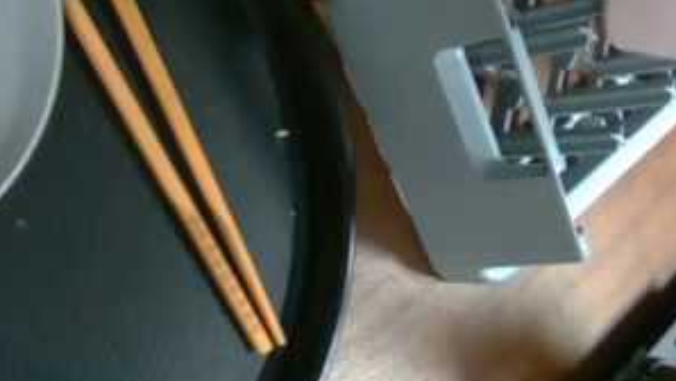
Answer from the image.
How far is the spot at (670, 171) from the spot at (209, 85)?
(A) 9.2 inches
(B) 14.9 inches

(B)

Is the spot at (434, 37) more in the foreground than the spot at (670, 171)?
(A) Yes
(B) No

(A)

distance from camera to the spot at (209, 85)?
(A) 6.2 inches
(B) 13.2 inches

(B)

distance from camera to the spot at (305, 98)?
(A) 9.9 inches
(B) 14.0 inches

(B)

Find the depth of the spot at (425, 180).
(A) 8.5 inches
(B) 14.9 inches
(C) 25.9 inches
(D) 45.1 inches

(B)

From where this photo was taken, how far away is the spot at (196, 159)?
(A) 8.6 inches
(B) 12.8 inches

(B)

